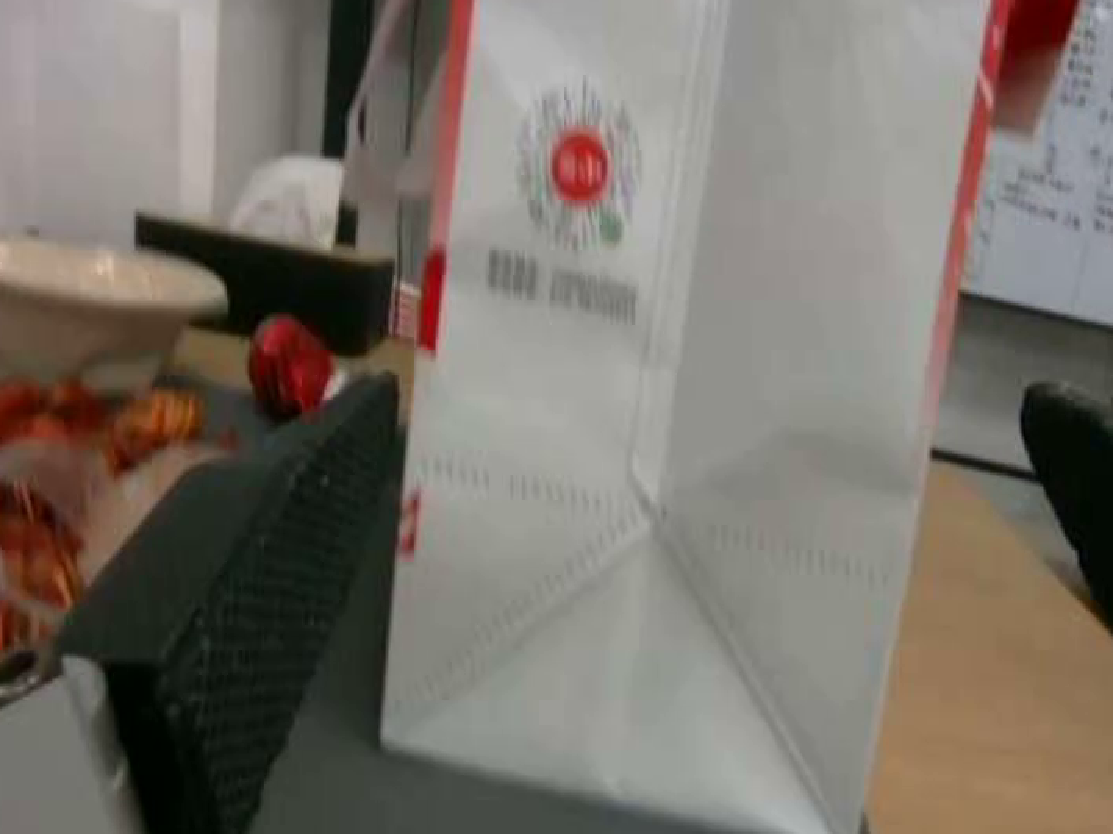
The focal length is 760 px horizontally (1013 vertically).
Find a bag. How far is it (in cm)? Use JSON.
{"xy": [671, 425], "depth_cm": 28.4}
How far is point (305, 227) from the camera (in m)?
0.778
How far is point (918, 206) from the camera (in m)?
0.258
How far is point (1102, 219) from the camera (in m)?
2.579
